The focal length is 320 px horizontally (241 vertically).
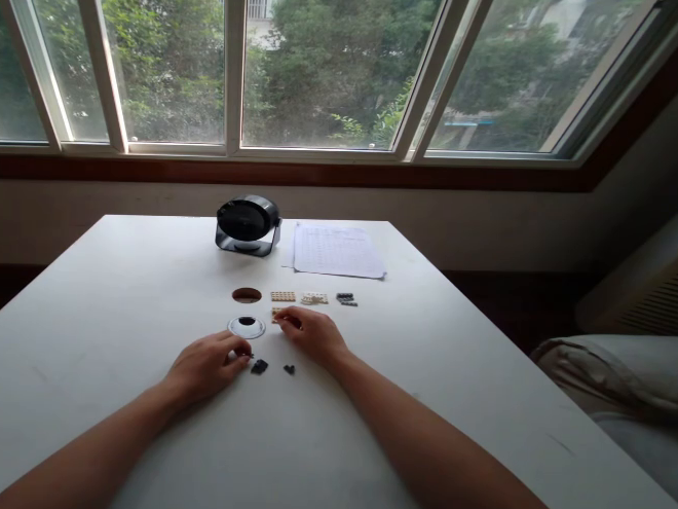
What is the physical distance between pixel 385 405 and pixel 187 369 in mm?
250

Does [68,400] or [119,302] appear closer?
[68,400]

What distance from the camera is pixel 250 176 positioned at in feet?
4.634

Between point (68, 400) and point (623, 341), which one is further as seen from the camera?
point (623, 341)

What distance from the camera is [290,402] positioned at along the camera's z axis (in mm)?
443

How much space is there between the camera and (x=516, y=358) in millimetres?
639

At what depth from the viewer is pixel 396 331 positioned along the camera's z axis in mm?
643

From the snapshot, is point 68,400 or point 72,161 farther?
point 72,161

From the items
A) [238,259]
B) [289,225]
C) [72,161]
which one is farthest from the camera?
[72,161]

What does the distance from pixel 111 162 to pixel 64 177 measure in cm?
28.5

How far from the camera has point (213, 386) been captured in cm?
40.7

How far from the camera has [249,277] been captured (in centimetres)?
69.6

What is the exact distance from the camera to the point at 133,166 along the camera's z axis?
120.5cm

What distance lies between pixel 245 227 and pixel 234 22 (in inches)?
36.72

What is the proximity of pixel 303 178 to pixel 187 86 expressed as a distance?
653.8 centimetres

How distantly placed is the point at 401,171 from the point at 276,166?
57.1 centimetres

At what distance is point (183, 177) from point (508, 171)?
151.5 cm

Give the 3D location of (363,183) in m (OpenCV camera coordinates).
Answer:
(0.103, -0.464, 1.647)

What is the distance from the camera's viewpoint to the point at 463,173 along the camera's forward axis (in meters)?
1.707

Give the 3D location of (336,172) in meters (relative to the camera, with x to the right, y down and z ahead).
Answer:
(-0.022, -0.495, 1.494)

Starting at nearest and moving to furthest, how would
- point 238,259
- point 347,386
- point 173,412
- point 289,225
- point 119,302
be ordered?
point 173,412 < point 347,386 < point 119,302 < point 238,259 < point 289,225

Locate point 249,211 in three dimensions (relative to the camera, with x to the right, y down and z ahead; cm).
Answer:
(-20.3, -13.1, 70.8)

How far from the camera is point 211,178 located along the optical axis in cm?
140.3
